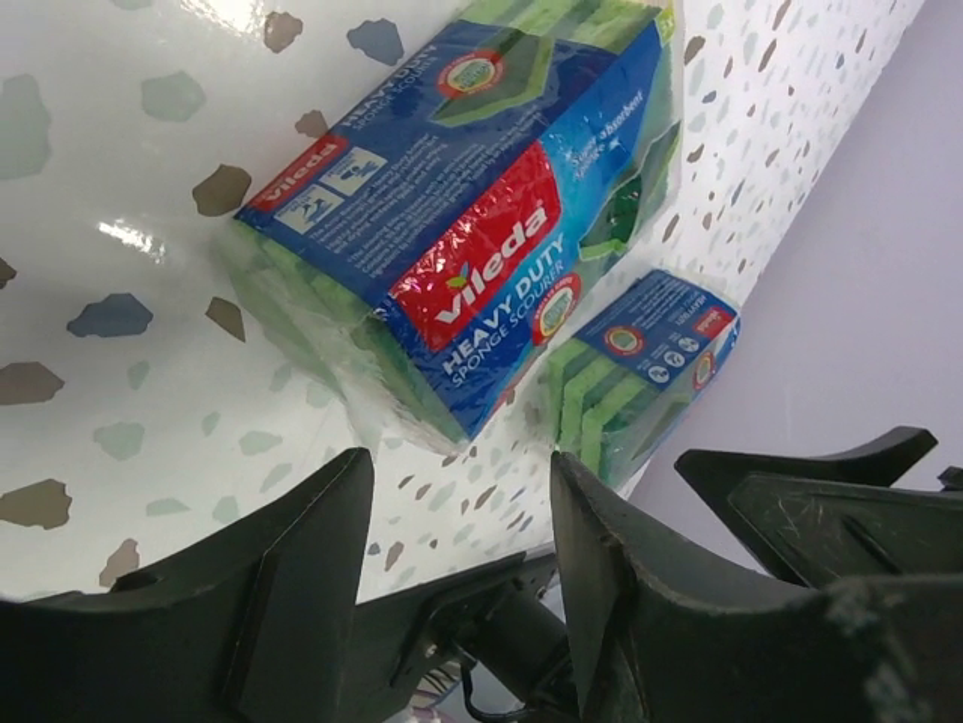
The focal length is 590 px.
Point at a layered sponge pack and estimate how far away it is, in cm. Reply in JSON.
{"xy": [416, 256], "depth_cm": 12.8}
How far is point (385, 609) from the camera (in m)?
0.34
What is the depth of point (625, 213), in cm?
17.8
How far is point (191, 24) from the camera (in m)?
0.13
